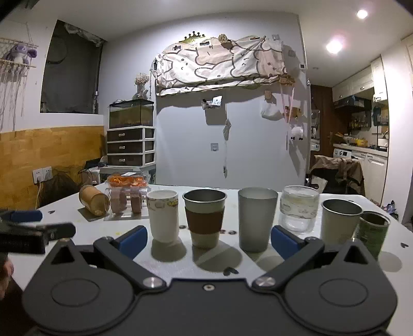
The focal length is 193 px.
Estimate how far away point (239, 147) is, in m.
1.298
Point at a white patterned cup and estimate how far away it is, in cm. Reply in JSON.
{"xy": [164, 215], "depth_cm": 35.1}
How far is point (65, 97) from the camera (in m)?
1.084
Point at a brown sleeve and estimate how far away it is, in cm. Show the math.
Location: (204, 218)
Edges: (187, 220), (221, 222)
Size in pixels = sqrt((221 - 187)^2 + (222 - 220)^2) = 34 px
True size: about 6.4 cm
Depth = focal length * true size / size in pixels = 193 * 6.4 / 34 = 36.3 cm
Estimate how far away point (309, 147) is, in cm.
119.2
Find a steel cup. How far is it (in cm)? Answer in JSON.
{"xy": [340, 221], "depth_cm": 25.3}
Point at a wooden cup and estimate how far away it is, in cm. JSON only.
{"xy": [93, 203], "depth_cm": 45.9}
